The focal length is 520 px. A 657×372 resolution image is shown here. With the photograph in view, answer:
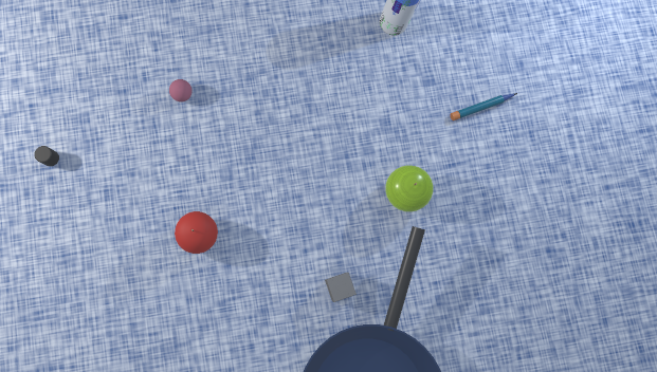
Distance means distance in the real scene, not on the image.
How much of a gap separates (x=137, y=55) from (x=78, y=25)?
0.123 m

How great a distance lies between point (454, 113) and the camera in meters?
0.955

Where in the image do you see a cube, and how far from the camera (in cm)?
[340,286], 85.4 cm

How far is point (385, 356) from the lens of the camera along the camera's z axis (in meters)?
0.874

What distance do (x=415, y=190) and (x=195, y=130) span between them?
0.400 meters

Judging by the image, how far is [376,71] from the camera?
38.24 inches

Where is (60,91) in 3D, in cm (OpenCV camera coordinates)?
(-48.3, -17.1, 90.8)

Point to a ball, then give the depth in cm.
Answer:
(180,90), 89.0 cm

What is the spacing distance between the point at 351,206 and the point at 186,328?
35.1 centimetres

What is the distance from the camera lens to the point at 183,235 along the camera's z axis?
0.822m

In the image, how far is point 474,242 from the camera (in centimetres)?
92.9

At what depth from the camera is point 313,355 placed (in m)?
0.824

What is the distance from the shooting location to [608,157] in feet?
3.221

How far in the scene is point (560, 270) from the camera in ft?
3.066

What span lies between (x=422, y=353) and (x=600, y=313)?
329 millimetres

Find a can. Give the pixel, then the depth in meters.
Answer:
(402, 1), 0.871 meters

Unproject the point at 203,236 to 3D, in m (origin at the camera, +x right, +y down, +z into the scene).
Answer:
(-0.202, 0.081, 0.826)
